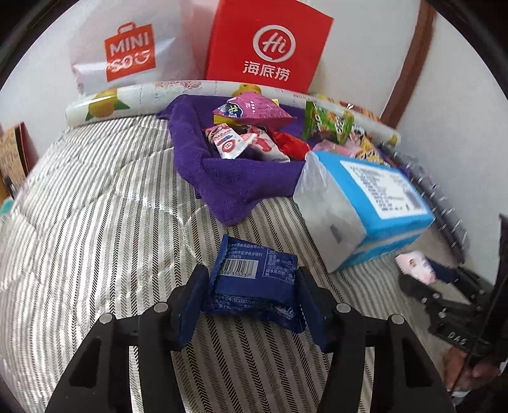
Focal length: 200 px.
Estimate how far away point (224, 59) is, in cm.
26.8
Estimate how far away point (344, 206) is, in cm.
12.1
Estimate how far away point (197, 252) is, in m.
0.13
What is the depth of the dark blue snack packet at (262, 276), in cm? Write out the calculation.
Actual size ≈ 4.3 cm
Edges: (253, 317), (270, 248)
Size in the image = √((270 − 253)² + (317 − 248)²) = 71 px
Distance from the camera = focal length × actual size ÷ size in the image = 200 × 4.3 ÷ 71 = 12.1 cm
